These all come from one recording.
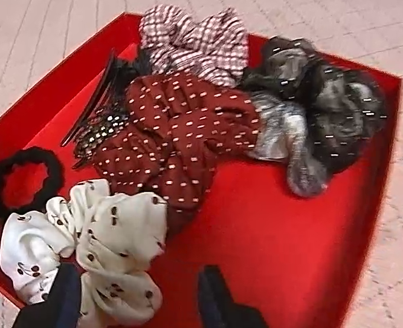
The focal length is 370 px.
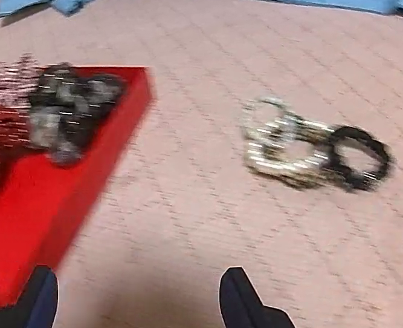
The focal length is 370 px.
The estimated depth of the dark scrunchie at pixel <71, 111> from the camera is 0.274 m.
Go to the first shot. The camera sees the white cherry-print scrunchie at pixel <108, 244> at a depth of 0.151 m.
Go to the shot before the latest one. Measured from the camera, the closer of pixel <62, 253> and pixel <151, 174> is pixel <62, 253>.
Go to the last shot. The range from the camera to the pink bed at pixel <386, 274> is 0.200 m.
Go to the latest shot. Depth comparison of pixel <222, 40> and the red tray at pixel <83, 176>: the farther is pixel <222, 40>.
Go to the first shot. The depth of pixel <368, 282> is 0.177 m.
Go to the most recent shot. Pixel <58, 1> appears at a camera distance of 0.538 m.
